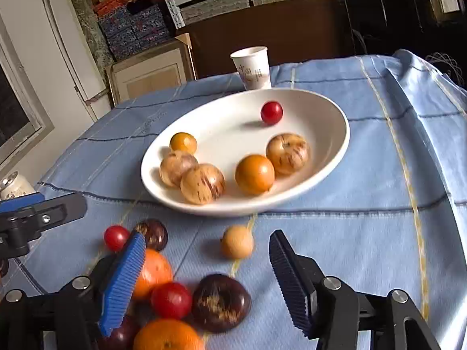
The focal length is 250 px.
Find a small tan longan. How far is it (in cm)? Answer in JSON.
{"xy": [236, 241], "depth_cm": 18.9}
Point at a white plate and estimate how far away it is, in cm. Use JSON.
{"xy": [338, 148], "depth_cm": 21.7}
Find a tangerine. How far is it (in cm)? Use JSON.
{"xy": [168, 349], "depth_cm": 11.8}
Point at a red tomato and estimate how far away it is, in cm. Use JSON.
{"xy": [272, 112], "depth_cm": 32.4}
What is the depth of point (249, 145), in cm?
32.2
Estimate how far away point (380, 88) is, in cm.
33.9
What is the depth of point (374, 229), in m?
0.170
